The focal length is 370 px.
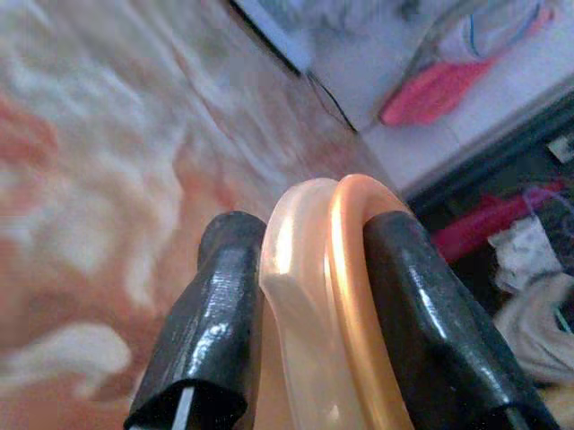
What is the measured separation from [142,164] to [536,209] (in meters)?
0.80

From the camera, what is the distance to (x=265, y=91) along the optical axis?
0.46m

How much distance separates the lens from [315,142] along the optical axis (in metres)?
0.50

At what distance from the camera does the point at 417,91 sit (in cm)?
80.0

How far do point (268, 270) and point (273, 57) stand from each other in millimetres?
604

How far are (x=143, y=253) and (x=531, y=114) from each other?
0.86 meters

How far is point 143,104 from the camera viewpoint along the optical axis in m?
0.24

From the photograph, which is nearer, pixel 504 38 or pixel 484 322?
pixel 484 322

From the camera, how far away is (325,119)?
2.074 feet

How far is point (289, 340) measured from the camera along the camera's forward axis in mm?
70

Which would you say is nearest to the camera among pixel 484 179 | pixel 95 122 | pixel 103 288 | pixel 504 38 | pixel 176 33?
pixel 103 288

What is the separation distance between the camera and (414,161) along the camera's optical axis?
2.794ft

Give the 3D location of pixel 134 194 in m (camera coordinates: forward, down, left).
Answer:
(0.192, -0.010, 0.083)

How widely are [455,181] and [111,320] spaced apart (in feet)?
2.82

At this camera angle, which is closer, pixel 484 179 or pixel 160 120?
pixel 160 120

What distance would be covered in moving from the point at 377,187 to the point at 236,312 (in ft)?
0.21

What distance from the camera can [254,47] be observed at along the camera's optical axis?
555 mm

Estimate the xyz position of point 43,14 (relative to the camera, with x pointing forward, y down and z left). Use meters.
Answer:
(0.221, -0.123, 0.151)

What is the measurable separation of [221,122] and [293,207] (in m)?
0.25

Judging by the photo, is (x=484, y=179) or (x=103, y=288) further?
(x=484, y=179)

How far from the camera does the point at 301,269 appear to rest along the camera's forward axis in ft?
0.24

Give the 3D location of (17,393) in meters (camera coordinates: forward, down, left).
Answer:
(0.108, 0.054, 0.082)

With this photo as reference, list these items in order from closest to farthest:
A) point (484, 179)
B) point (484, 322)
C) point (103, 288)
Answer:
1. point (484, 322)
2. point (103, 288)
3. point (484, 179)
